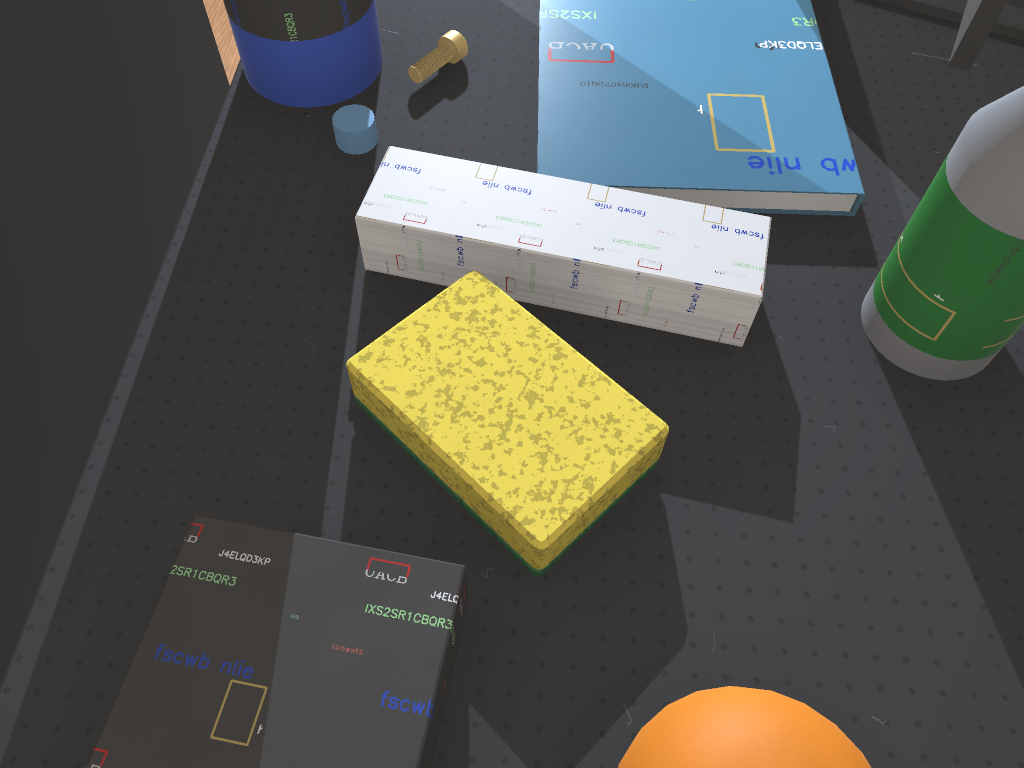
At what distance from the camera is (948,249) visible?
1.026 ft

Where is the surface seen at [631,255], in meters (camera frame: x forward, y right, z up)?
(0.350, 0.050, 0.053)

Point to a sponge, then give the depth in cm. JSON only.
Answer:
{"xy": [507, 418], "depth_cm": 31.3}

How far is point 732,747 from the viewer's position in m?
0.217

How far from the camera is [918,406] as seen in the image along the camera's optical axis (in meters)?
0.354

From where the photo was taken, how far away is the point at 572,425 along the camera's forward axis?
312 mm

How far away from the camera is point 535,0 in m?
0.505

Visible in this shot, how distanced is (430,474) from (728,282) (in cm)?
14.3

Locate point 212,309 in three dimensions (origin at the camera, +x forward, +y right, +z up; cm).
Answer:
(37.6, -13.3, 3.3)

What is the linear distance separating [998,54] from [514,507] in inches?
16.10

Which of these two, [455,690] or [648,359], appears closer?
[455,690]

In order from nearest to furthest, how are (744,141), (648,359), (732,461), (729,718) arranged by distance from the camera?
(729,718)
(732,461)
(648,359)
(744,141)

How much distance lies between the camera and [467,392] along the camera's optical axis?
319mm

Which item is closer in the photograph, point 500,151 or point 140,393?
point 140,393

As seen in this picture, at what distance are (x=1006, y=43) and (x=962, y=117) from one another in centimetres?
7.9

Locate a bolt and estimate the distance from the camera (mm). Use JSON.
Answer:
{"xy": [440, 56], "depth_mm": 458}

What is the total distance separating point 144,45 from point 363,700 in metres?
0.698

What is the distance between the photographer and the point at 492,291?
13.62 inches

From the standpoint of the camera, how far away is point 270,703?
0.249 metres
